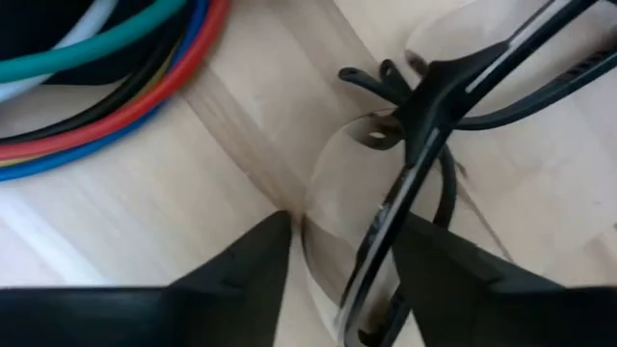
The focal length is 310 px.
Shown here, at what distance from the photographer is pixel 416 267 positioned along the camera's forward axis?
3.29 inches

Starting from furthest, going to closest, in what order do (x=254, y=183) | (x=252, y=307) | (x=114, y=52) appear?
(x=254, y=183), (x=114, y=52), (x=252, y=307)

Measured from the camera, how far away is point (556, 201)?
0.113m

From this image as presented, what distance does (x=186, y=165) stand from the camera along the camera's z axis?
10.4cm

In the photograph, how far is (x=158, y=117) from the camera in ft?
0.331

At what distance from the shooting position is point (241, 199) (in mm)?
107

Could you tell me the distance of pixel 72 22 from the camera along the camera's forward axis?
8.1 centimetres

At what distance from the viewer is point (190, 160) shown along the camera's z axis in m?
0.104

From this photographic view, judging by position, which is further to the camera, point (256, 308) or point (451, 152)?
point (451, 152)

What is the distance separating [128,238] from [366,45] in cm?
10.3

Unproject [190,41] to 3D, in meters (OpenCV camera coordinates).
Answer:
(-0.035, -0.039, 0.092)

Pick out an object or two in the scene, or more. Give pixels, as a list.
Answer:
- cords (121,97)

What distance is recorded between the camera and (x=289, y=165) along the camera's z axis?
106 millimetres

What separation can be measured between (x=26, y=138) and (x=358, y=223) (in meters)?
0.102

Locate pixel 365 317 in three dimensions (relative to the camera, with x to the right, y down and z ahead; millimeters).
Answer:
(21, 52, 112)

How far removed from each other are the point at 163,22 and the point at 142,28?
0.47 inches

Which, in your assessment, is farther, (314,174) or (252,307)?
(314,174)
